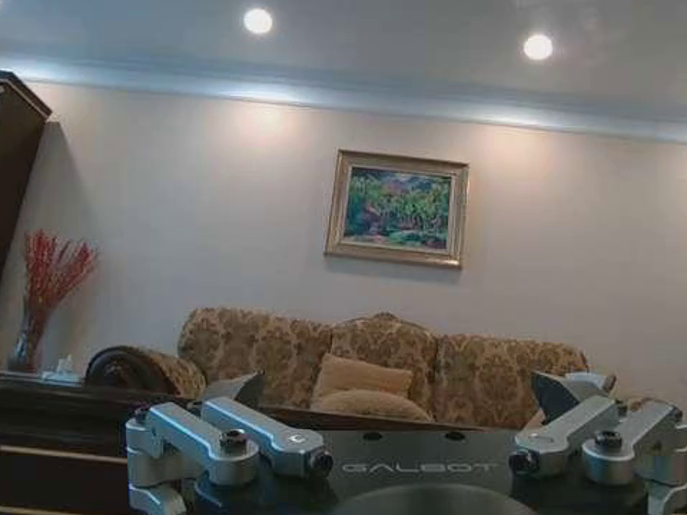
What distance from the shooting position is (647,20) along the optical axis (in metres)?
2.757

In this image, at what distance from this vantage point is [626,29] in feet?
9.328

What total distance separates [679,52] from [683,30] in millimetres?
179

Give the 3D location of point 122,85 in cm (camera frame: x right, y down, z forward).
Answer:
(-139.0, -108.9, 359.1)

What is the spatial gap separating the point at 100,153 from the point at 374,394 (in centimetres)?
231.8

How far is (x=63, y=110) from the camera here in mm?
3549

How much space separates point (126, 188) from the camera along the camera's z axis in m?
3.397

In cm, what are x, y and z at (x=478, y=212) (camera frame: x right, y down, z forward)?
(80.5, -26.7, 329.8)

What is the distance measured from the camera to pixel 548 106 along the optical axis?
11.362ft

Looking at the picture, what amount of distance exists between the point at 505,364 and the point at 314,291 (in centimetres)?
112.1

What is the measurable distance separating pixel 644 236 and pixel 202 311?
255.3 centimetres

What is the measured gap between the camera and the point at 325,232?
3.287m

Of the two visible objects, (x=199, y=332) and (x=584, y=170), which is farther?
(x=584, y=170)

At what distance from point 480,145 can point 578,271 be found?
3.156ft

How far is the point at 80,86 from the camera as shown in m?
3.597

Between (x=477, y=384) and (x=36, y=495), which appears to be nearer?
(x=36, y=495)

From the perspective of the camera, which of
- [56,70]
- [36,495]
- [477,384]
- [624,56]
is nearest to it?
[36,495]

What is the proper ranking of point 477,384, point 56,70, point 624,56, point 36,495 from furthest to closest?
1. point 56,70
2. point 624,56
3. point 477,384
4. point 36,495

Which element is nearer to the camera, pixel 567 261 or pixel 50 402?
pixel 50 402

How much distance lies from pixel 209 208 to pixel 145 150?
56.1 cm

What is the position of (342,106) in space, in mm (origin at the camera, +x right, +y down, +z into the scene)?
(-2, -946, 3517)

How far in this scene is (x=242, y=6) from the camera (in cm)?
305.6

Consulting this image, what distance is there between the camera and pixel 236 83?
3559 millimetres
